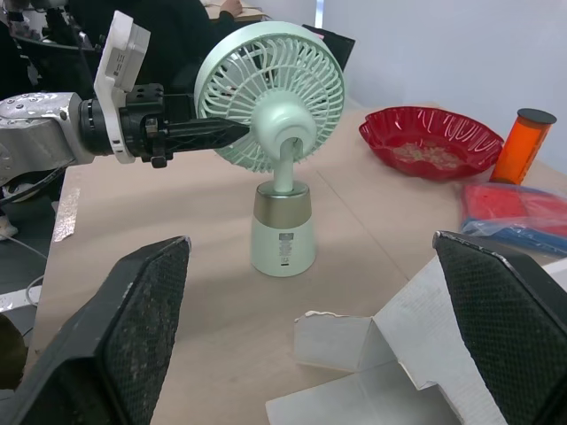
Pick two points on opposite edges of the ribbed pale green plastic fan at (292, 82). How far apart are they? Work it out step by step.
Real span ~ 11.3 cm
Endpoints: (224, 118), (335, 61)
Apparent span = sqrt((335 - 224)**2 + (118 - 61)**2) = 125 px
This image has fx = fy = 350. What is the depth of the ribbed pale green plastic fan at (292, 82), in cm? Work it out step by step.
Depth = focal length * real span / apparent span = 350 * 11.3 / 125 = 31.6 cm
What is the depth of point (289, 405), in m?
0.279
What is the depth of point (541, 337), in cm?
6.1
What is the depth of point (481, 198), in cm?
47.1
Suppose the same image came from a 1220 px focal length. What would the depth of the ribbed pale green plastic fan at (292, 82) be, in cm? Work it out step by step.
Depth = focal length * real span / apparent span = 1220 * 11.3 / 125 = 110.3 cm
